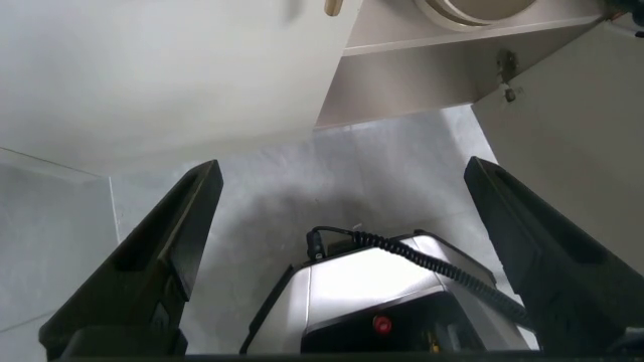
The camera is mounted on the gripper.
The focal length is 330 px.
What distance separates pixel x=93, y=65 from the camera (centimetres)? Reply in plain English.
Looking through the camera, pixel x=93, y=65 is about 26.4 centimetres away.
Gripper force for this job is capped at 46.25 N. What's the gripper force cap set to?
46.25 N
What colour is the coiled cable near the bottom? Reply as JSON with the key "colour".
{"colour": "black"}
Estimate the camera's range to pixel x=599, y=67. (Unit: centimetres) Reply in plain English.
In this image, the depth of pixel x=599, y=67 is roughly 43.2 centimetres.
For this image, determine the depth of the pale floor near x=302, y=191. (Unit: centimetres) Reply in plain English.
The pale floor near x=302, y=191 lies at roughly 75.1 centimetres from the camera.
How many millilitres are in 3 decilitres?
300 millilitres
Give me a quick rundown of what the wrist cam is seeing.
The camera looks down past two black gripper fingers at a grey tiled floor and a pale cabinet. A round, light-coloured item sits partly in view on the cabinet shelf. At the bottom there's a silver and black unit with a coiled black cable plugged into it.
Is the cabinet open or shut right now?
It's open.
